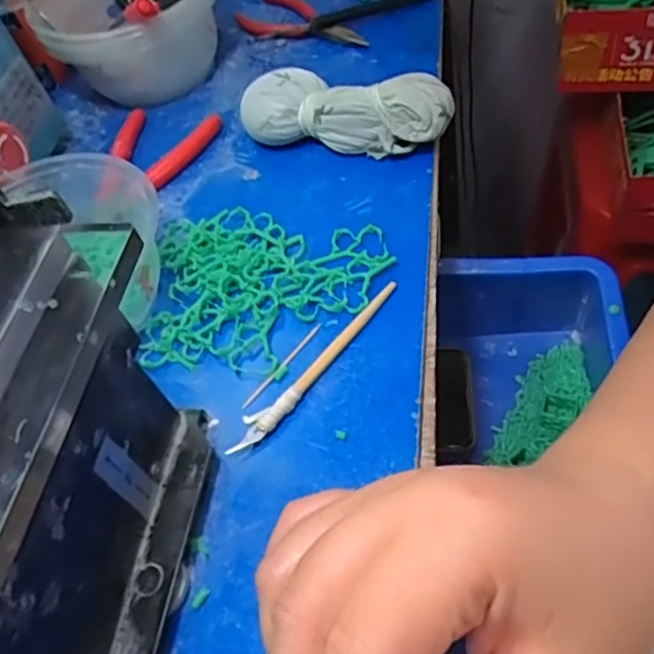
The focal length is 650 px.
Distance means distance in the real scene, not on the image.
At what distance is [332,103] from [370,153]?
3.9 cm

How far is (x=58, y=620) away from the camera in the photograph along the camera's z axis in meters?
0.23

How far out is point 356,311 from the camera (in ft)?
1.12

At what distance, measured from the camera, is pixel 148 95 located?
48.3cm

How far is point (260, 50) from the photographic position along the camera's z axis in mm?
511

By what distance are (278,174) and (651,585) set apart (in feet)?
1.08

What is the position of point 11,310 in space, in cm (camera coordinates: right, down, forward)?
(-8.6, -0.5, 17.9)

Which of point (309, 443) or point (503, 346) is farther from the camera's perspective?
point (503, 346)

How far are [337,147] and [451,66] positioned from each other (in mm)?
589

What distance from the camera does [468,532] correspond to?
0.491 ft

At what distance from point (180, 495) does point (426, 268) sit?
0.17 m

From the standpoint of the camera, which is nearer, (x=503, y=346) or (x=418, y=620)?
(x=418, y=620)

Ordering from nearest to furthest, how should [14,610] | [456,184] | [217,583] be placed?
[14,610], [217,583], [456,184]

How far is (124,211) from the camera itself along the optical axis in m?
0.39

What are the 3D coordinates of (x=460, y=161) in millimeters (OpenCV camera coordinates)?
(214, -266, 1019)

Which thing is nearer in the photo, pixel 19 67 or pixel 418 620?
pixel 418 620

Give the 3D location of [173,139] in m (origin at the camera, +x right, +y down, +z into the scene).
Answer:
(-0.111, -0.135, 0.464)

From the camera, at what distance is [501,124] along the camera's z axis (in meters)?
0.98

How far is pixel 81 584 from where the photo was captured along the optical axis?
0.793 ft

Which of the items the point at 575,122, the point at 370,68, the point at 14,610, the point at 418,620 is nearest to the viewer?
the point at 418,620

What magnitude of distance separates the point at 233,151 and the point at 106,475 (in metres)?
0.26

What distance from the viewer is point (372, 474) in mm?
293

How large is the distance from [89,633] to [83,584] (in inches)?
0.80
